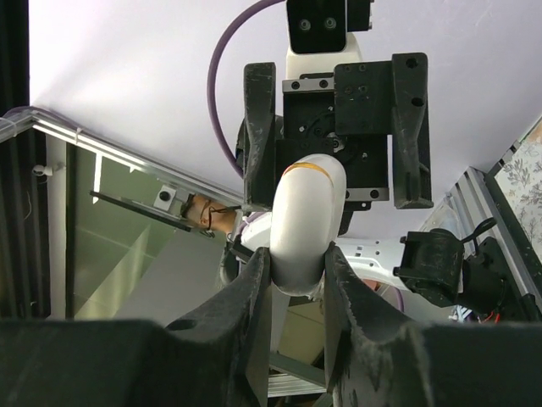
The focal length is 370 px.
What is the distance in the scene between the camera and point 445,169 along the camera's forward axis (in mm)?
728

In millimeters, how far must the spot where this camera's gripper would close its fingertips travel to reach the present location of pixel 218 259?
2599

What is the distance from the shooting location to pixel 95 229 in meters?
3.351

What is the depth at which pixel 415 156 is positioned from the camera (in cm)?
17.9

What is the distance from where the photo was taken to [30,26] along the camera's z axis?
0.762 m

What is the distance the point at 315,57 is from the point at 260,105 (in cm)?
6.8

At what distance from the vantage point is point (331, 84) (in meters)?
0.257

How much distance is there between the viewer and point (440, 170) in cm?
73.2

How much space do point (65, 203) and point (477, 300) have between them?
322.7cm

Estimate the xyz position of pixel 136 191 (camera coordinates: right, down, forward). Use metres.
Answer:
(-1.069, -0.098, 3.028)

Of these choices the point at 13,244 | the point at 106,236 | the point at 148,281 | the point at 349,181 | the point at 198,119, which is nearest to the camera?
the point at 349,181

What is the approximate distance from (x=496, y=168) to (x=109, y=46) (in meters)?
0.781

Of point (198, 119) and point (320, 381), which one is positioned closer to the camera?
point (198, 119)

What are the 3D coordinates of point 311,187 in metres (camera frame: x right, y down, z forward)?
(0.014, -0.005, 0.129)

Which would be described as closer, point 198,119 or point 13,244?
point 198,119

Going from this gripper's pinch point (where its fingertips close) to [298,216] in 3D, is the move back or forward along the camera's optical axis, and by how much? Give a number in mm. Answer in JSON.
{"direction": "back", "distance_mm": 21}

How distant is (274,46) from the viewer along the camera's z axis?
674mm

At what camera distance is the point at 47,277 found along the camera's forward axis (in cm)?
360.5

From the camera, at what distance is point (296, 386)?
7.875 feet

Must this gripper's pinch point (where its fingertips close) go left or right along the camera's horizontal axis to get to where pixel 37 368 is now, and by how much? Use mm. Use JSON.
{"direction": "left", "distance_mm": 31}

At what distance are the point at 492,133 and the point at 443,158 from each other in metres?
0.098

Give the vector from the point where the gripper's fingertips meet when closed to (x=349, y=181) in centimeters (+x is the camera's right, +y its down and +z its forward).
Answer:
(4.4, -3.6, 10.5)

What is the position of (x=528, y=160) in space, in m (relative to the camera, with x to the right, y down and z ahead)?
(0.402, -0.067, 0.539)

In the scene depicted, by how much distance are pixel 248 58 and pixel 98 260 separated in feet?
11.112

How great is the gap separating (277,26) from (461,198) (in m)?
0.475

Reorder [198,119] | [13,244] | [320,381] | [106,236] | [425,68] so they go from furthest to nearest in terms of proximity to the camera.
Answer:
[106,236] > [13,244] > [320,381] > [198,119] > [425,68]

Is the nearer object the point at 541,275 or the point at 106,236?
the point at 541,275
